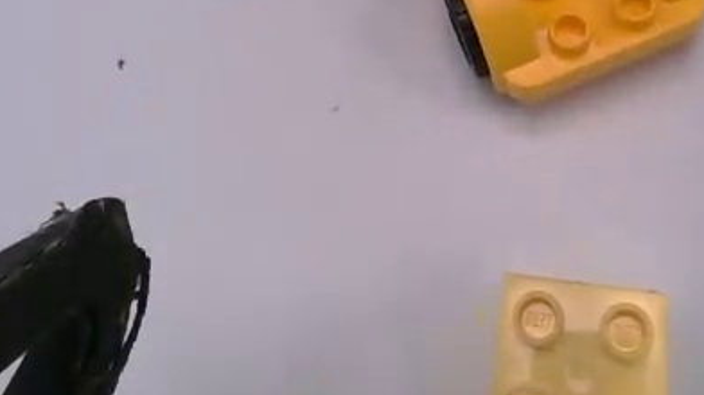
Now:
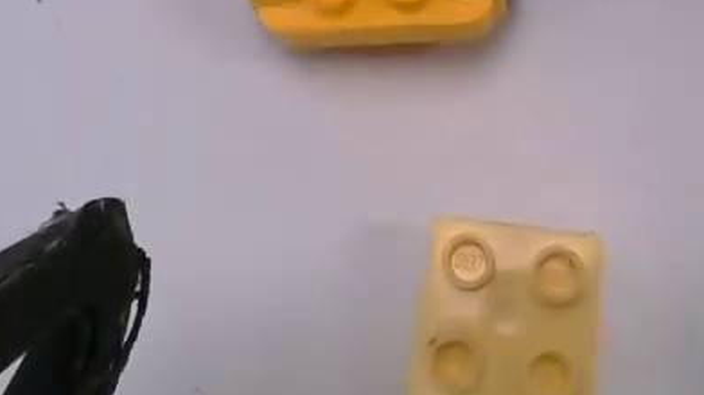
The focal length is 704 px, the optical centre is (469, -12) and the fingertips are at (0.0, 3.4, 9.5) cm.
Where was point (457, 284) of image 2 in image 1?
[528, 342]
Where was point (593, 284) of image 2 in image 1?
[661, 341]
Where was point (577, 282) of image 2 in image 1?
[646, 339]
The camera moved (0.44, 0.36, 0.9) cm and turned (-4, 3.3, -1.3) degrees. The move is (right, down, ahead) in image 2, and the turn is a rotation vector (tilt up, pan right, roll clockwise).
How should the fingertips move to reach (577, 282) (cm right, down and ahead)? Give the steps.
Match in image 1: (646, 339)
Lens distortion: small
Corrected for the turn = (646, 339) rotated by (4, -3.3, 1.3) degrees = (592, 279)
Disparity in x = 592 − 577 = 15 px
Pixels from centre = 592 − 469 = 123 px
Depth = (focal length × move right − pixels from centre × move ahead) ÷ disparity = (704 × 0.44 − 123 × 0.9) ÷ 15 = (309.76 − 110.7) ÷ 15 = 199.06 ÷ 15 = 13.3 cm
Right of the camera = (x − centre x) × depth ÷ focal length = (577 − 469) × 13.3 ÷ 704 = 2.0 cm
Down from the camera = (y − centre y) × depth ÷ focal length = (282 − (-12)) × 13.3 ÷ 704 = 5.6 cm
Offset = (right, down, depth) − fingertips = (2.0, 5.6, 13.3) − (0.0, 3.4, 9.5) = (2.0, 2.2, 3.8) cm
Would closing now pinch that exact spot? no
